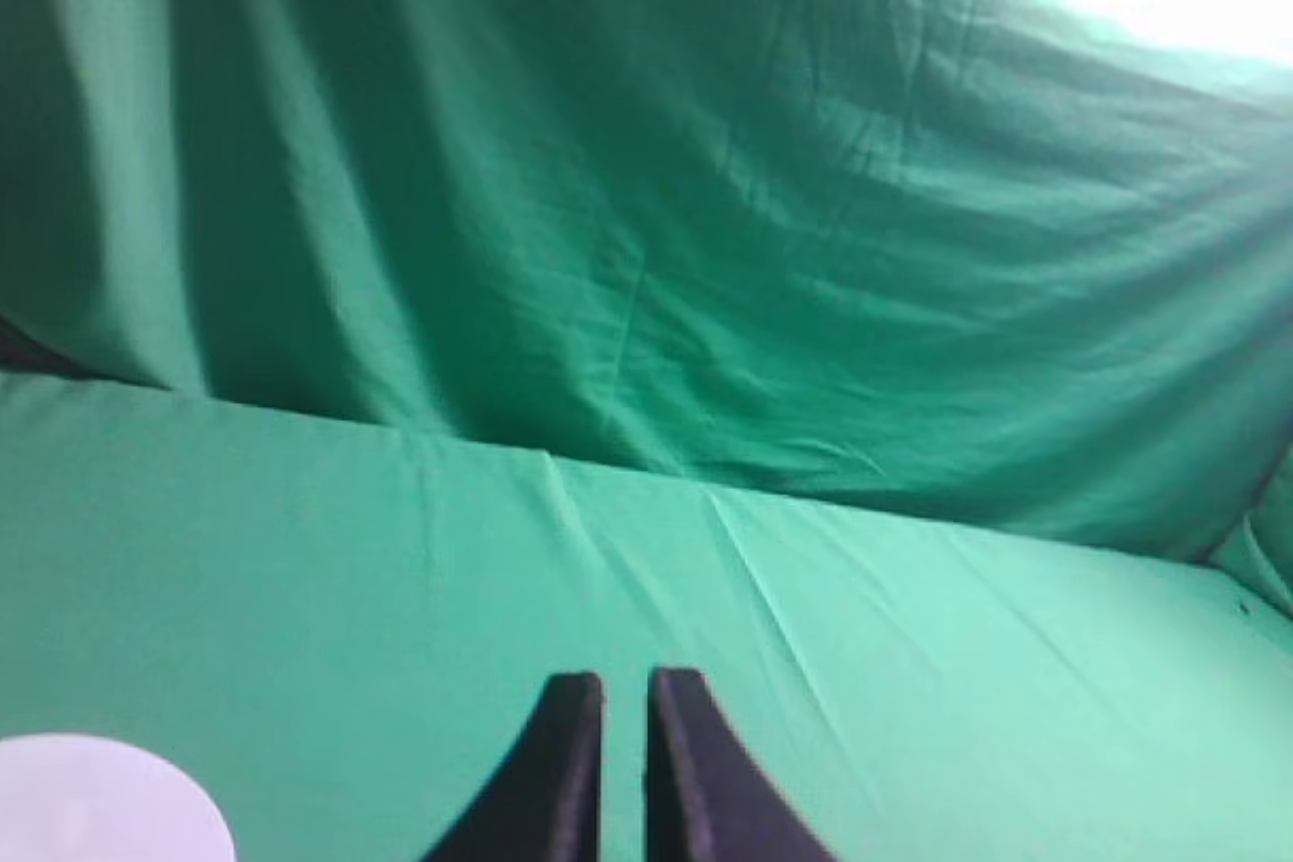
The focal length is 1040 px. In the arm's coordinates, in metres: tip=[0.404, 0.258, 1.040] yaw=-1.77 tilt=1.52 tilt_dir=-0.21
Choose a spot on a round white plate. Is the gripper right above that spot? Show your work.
Round white plate: pixel (83, 854)
Spot straight below the gripper: below the picture
Gap right in the picture ≈ -0.130 m
Gap up in the picture ≈ 0.187 m
Picture right, in the arm's axes = (cos(yaw), sin(yaw)) = (cos(-1.77), sin(-1.77)) = (-0.198, -0.980)
Picture up, in the arm's axes = (-sin(yaw), cos(yaw)) = (0.980, -0.198)
Move = gap right × picture right + gap up × picture up = -0.130 × (-0.198, -0.980) + 0.187 × (0.980, -0.198) = (0.209, 0.090) m
Goal = tip + move = (0.404, 0.258) + (0.209, 0.090) = (0.613, 0.348) m
Distance to move = √(0.209² + 0.090²) = 0.228 m
Lined up (within 0.02 m)? 0.228 ≥ 0.02, so no
